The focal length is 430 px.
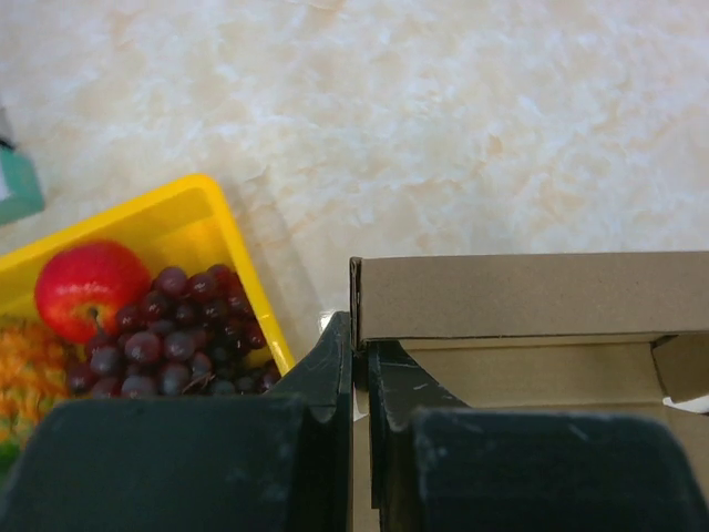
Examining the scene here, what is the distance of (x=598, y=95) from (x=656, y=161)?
0.081 metres

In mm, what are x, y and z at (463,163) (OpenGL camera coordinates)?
(94, 94, -395)

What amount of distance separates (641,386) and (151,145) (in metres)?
0.409

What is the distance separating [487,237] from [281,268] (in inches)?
7.29

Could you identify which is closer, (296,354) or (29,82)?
(296,354)

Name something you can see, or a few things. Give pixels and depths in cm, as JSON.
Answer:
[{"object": "red apple", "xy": [83, 283], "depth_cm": 29.4}, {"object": "yellow tray", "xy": [189, 212], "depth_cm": 36.1}]

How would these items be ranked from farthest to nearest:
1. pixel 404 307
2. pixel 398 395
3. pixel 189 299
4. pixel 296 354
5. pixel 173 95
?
pixel 173 95 → pixel 296 354 → pixel 189 299 → pixel 404 307 → pixel 398 395

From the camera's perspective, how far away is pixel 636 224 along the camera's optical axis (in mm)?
389

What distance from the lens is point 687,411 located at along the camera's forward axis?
0.554 feet

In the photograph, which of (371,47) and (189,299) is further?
(371,47)

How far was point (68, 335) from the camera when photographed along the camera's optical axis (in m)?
0.304

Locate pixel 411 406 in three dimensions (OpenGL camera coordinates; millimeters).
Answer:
(9, -24, -73)

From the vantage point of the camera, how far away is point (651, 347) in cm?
17.8

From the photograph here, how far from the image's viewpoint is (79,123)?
39.6 centimetres

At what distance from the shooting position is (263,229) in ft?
1.265

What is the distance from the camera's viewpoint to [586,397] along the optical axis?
173 millimetres

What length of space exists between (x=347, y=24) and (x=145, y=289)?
30.2 cm

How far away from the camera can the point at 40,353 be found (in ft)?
0.988
